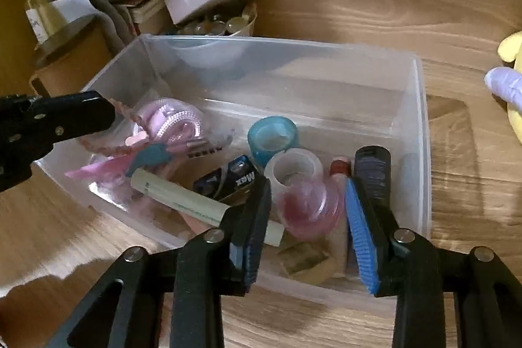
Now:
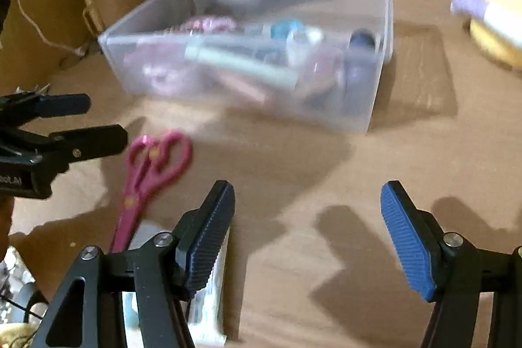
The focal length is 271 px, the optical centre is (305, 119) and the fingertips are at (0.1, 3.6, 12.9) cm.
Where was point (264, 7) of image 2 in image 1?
[242, 68]
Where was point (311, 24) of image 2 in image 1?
[304, 119]
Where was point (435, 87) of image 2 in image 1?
[462, 202]
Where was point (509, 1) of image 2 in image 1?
out of view
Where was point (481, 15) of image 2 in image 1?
out of view
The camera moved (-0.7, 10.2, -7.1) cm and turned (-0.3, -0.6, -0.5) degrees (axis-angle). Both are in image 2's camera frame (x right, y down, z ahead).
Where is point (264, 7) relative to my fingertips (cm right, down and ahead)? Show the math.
In image 1: (242, 68)
Lens distortion: too large to triangulate
Estimated depth ≈ 31.1 cm
Right of the camera ≈ -5.1 cm
Down from the camera ≈ -13.7 cm
From the fingertips = (right, down, depth) - fingertips = (-5.1, -13.7, 31.1) - (0.1, 3.6, 12.9) = (-5.2, -17.3, 18.2) cm
Would the fingertips close on that exact spot? no
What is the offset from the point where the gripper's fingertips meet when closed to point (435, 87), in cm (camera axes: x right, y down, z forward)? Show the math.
In image 1: (462, 202)
Lens distortion: too large to triangulate
Estimated depth ≈ 23.6 cm
Right of the camera ≈ 12.3 cm
Down from the camera ≈ -3.1 cm
From the fingertips = (right, down, depth) - fingertips = (12.3, -3.1, 23.6) - (0.1, 3.6, 12.9) = (12.2, -6.7, 10.7) cm
Would the fingertips close on that exact spot? no
